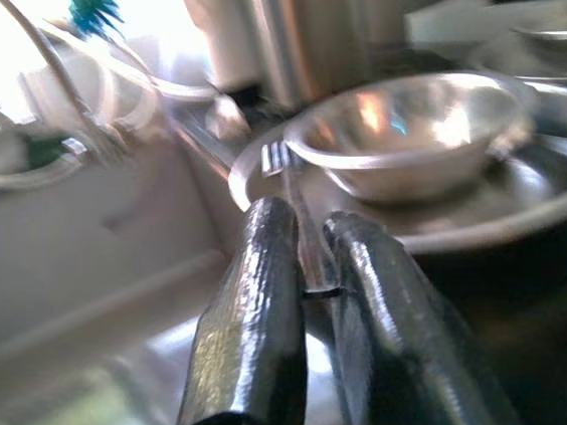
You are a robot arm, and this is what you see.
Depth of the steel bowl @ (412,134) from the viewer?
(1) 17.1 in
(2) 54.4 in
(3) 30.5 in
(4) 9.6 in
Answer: (4) 9.6 in
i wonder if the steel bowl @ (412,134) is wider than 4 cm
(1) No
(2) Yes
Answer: (2) Yes
